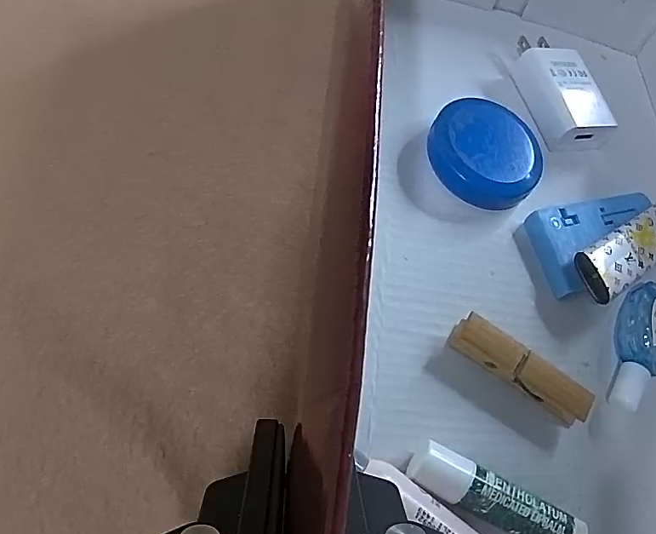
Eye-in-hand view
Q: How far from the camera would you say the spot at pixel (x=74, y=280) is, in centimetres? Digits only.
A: 17.6
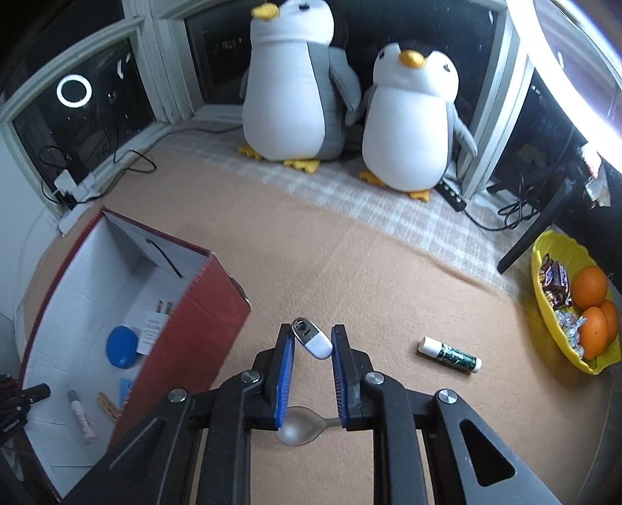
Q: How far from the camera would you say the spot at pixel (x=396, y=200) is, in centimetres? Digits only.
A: 30.9
